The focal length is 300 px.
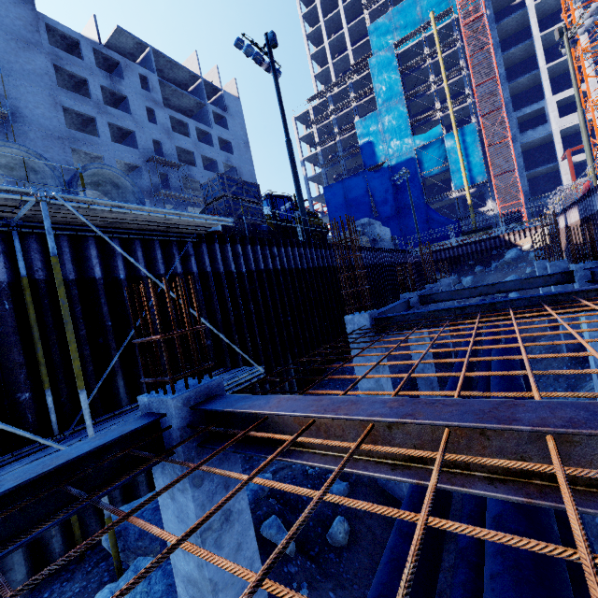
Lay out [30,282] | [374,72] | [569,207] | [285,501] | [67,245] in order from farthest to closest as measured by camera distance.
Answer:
1. [374,72]
2. [569,207]
3. [285,501]
4. [67,245]
5. [30,282]

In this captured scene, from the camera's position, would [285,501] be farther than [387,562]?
Yes

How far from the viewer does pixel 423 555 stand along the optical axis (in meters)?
3.84

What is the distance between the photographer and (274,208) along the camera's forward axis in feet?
61.7

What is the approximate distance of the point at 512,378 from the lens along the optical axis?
6.95m

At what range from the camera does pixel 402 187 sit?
1827 inches

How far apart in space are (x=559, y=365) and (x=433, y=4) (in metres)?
57.5

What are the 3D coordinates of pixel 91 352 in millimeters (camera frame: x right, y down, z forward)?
(-4256, 1100, 6121)

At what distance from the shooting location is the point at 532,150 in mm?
42062

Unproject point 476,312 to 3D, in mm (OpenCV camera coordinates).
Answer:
(3405, 261, 5750)

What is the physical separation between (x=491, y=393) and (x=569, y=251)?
93.6 ft

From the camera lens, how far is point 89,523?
561 centimetres

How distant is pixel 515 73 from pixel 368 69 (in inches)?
892

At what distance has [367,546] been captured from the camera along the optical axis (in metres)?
6.02

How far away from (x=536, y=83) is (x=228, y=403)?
58.7 metres

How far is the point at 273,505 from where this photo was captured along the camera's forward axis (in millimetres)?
5906

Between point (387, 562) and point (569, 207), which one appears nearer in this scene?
point (387, 562)

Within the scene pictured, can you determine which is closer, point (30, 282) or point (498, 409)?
point (498, 409)

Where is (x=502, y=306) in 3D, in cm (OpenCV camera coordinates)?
(387, 13, 569)

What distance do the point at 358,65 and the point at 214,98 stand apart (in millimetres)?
23766

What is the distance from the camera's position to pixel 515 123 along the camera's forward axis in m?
39.5

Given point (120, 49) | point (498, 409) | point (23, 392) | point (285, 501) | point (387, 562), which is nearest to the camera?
point (498, 409)

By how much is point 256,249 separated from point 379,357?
20.1 ft
